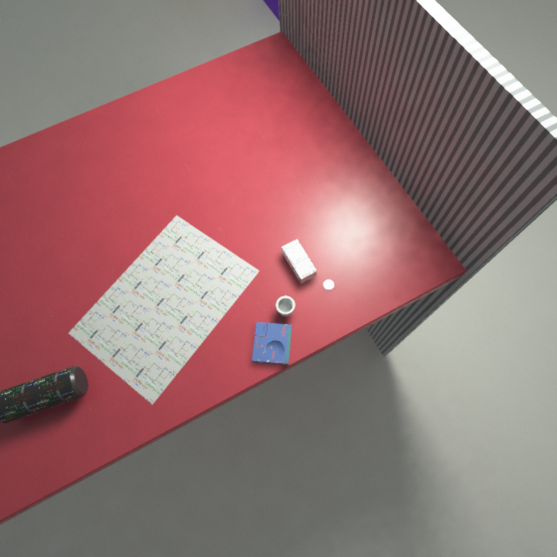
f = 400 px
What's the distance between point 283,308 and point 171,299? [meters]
0.209 meters
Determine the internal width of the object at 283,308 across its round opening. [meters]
0.027 meters
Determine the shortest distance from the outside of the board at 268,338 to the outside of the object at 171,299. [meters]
0.057 meters
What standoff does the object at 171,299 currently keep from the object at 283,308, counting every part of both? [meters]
0.069 meters
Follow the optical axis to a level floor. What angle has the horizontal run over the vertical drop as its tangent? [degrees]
22 deg
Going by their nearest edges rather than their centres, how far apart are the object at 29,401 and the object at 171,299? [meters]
0.031 meters
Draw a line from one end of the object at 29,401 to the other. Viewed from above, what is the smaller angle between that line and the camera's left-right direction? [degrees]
19 deg
